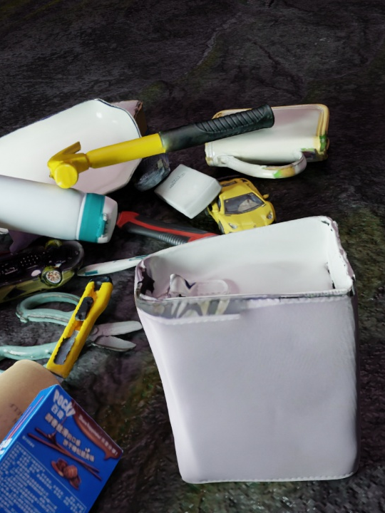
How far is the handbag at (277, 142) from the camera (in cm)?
88.3
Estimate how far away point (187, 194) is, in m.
0.832
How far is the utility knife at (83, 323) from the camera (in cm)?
66.9
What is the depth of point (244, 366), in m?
0.434
